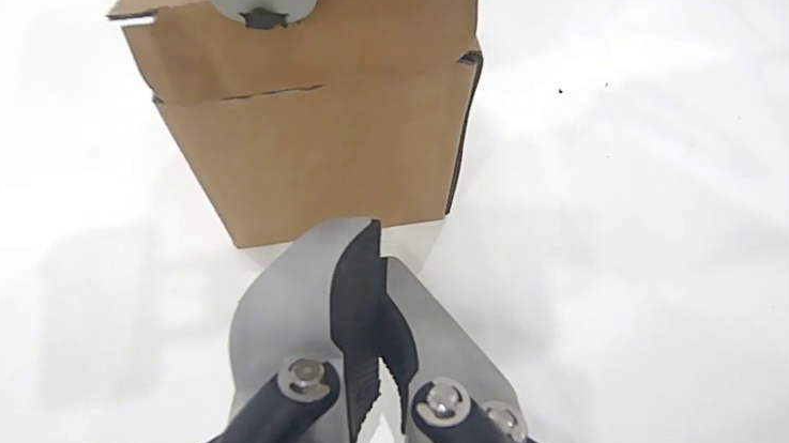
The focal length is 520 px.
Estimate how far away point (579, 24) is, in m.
0.237
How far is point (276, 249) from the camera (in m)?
0.194
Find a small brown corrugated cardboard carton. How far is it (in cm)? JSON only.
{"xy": [340, 113], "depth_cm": 14.5}
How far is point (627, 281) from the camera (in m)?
0.184
